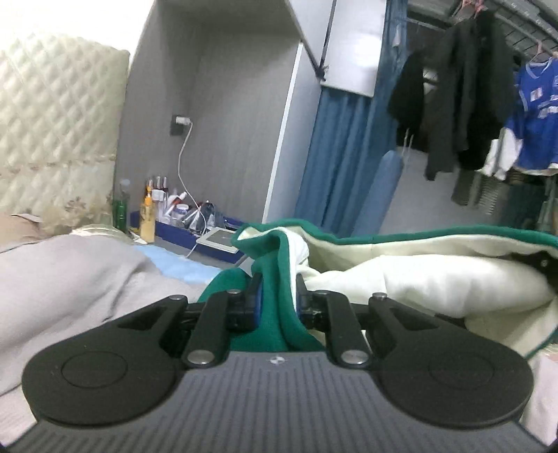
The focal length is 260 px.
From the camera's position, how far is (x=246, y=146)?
111.7cm

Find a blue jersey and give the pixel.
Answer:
(534, 118)

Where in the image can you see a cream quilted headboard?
(59, 115)

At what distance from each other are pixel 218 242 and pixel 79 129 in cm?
58.9

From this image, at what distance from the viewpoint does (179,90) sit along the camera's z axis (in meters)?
0.996

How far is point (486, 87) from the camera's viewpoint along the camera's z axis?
27.54 inches

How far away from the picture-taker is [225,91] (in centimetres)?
106.2

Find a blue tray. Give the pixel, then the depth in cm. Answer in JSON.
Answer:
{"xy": [181, 235], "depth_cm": 88.8}

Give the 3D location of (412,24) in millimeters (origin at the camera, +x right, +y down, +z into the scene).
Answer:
(945, -1436, 1324)

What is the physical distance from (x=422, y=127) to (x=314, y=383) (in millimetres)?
1625

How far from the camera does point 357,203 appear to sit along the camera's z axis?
1730 millimetres

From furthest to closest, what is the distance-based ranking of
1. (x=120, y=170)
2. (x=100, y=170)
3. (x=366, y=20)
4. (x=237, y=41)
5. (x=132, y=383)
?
(x=366, y=20) > (x=237, y=41) > (x=120, y=170) > (x=100, y=170) > (x=132, y=383)

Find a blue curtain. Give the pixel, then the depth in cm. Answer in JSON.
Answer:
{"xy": [345, 157], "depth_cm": 170.8}

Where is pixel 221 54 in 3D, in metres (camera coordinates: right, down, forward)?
(-0.280, -0.776, 1.014)

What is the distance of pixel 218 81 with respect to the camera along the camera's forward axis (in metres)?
1.051

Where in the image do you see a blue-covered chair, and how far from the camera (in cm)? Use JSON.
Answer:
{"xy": [387, 185], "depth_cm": 115.9}

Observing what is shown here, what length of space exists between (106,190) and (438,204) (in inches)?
78.55

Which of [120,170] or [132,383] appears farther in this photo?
[120,170]

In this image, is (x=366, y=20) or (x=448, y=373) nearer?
(x=448, y=373)

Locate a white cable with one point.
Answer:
[179,160]

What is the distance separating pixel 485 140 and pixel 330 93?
1130 mm

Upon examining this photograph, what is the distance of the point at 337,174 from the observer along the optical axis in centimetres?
172.8

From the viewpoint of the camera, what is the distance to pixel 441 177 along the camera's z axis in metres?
1.641
